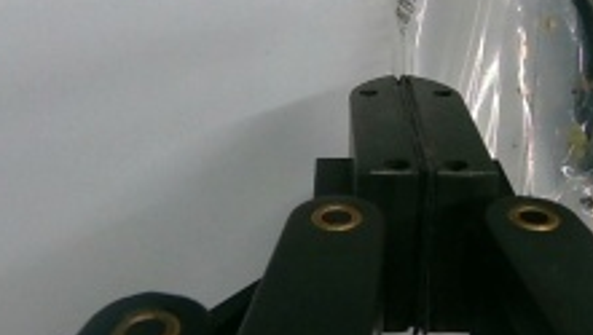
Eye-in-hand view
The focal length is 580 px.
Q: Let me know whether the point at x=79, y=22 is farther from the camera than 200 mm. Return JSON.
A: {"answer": false}
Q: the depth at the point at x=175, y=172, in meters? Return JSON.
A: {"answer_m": 0.108}
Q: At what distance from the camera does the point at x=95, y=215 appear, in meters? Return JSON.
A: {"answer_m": 0.102}
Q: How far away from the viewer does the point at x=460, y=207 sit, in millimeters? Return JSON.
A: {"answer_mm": 76}
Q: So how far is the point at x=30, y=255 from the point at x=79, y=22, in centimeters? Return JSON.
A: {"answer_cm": 4.5}
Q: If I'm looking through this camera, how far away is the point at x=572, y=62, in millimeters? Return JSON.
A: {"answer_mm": 120}
